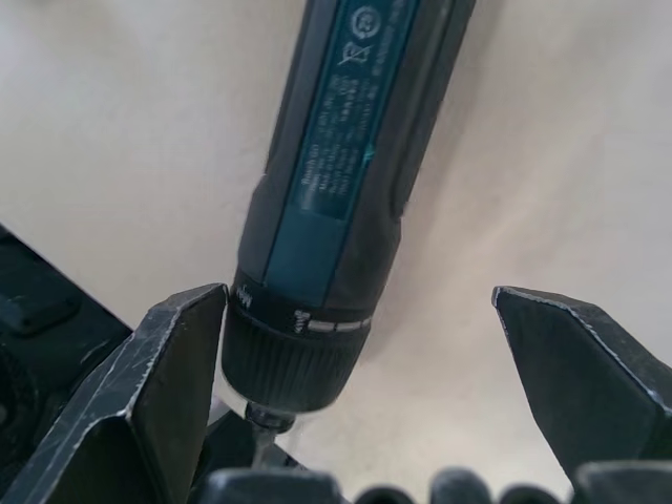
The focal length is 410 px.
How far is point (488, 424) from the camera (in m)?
0.112
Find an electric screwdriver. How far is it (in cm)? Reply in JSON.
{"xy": [374, 62], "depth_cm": 7.6}
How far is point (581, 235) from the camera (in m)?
0.098
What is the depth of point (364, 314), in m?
0.096
